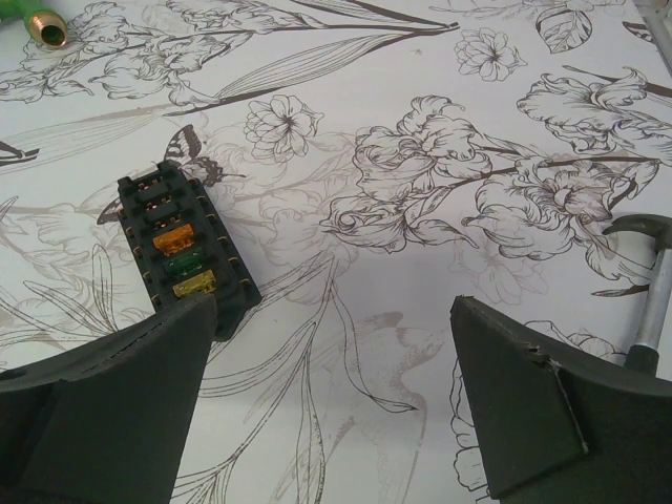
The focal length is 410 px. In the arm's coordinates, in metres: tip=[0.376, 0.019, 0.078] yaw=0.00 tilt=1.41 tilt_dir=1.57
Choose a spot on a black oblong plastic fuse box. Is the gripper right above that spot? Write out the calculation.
Black oblong plastic fuse box: at (185, 252)
Spot straight below the gripper: (326, 361)
Offset right in the image ≈ -0.071 m
Offset up in the image ≈ 0.044 m
Image right, in the arm's axes = (cos(yaw), sin(yaw)) = (cos(0.00), sin(0.00)) = (1.000, 0.000)
Image up, in the arm's axes = (-sin(yaw), cos(yaw)) = (0.000, 1.000)
Move = offset right · image right + offset up · image up = -0.071 · (1.000, 0.000) + 0.044 · (0.000, 1.000) = (-0.071, 0.044) m
Target = tip + move = (0.376, 0.019) + (-0.071, 0.044) = (0.305, 0.063) m
Distance to move = √((-0.071)² + 0.044²) = 0.084 m
Lined up (within 0.02 m)? 0.084 ≥ 0.02, so no
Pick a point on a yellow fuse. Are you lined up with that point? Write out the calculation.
Yellow fuse: at (204, 282)
Spot straight below the gripper: (326, 361)
Offset right in the image ≈ -0.058 m
Offset up in the image ≈ 0.026 m
Image right, in the arm's axes = (cos(yaw), sin(yaw)) = (cos(0.00), sin(0.00)) = (1.000, 0.000)
Image up, in the arm's axes = (-sin(yaw), cos(yaw)) = (0.000, 1.000)
Move = offset right · image right + offset up · image up = -0.058 · (1.000, 0.000) + 0.026 · (0.000, 1.000) = (-0.058, 0.026) m
Target = tip + move = (0.376, 0.019) + (-0.058, 0.026) = (0.318, 0.045) m
Distance to move = √((-0.058)² + 0.026²) = 0.064 m
Lined up (within 0.02 m)? 0.064 ≥ 0.02, so no
